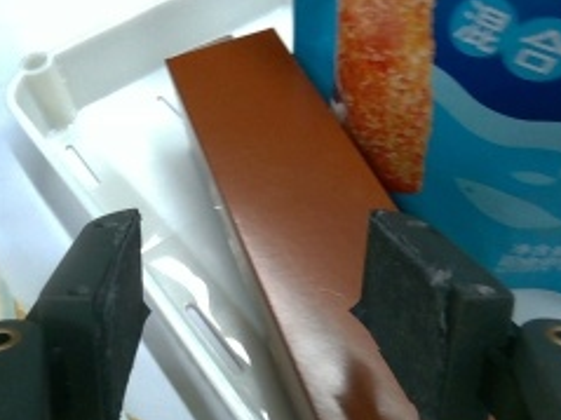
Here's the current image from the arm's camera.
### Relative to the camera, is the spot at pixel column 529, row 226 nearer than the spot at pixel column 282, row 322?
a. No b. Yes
a

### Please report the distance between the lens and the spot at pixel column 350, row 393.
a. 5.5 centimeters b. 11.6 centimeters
b

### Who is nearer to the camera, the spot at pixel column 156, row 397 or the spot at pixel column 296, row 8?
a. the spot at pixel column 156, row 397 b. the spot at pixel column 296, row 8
a

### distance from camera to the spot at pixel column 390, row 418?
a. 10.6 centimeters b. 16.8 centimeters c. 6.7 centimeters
a

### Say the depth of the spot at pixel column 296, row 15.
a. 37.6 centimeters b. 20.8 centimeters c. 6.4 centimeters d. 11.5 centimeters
b

